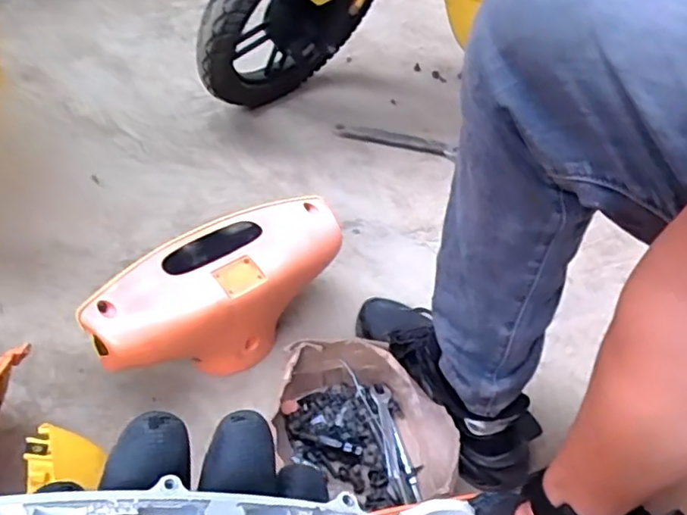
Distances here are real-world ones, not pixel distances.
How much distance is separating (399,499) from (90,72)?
104.3cm

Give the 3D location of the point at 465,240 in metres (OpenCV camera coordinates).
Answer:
(0.104, -0.015, 0.511)

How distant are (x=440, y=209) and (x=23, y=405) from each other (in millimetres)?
636

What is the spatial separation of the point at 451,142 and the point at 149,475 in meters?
1.010

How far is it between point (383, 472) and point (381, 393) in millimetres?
95

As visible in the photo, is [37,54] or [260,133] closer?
[260,133]

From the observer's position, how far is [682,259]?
0.299 m

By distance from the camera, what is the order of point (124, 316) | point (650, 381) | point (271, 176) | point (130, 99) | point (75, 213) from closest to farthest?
point (650, 381)
point (124, 316)
point (75, 213)
point (271, 176)
point (130, 99)

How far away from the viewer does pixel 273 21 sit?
100.5cm

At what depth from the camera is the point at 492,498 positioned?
50.2 cm

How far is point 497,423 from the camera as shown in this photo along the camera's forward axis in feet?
1.977

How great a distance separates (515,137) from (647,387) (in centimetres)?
17.7

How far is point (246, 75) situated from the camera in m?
1.097

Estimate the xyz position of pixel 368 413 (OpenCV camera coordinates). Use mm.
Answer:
(28, 179, 687)

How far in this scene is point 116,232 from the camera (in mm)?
880

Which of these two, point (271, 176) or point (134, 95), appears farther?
point (134, 95)

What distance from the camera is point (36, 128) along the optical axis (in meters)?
1.029

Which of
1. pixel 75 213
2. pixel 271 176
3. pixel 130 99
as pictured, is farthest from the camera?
pixel 130 99

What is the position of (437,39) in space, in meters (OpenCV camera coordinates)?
(0.222, -0.515, 1.414)

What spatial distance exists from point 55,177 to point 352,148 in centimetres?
50.0

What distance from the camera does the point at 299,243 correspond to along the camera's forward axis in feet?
2.270

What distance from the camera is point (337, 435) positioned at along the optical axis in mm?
663
